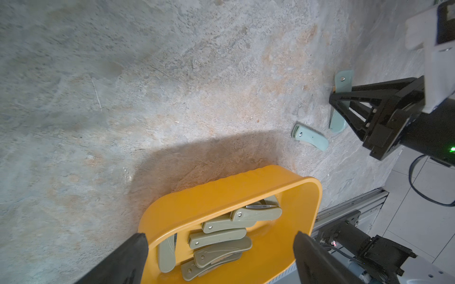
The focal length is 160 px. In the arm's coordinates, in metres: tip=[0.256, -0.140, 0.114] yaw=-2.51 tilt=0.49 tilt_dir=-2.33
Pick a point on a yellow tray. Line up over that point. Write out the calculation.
Yellow tray: at (177, 213)
Where the gripper would land: (178, 164)
Error right in the picture: about -0.015 m
Error up in the picture: about -0.022 m
Picture right, in the arm's axes = (cos(yaw), sin(yaw)) = (cos(-2.51), sin(-2.51)) = (-0.807, -0.590)
Picture up, in the arm's axes = (-sin(yaw), cos(yaw)) = (0.590, -0.807)
Move = error right * picture right + error up * picture up = -0.015 * (-0.807, -0.590) + (-0.022) * (0.590, -0.807) = (-0.001, 0.027) m
Goal = tip + move = (0.256, -0.140) + (-0.001, 0.027) = (0.255, -0.113) m
Length of the move = sqrt((-0.001)^2 + 0.027^2) = 0.027 m
Lined up to begin with (within 0.02 m)? 0.027 >= 0.02, so no
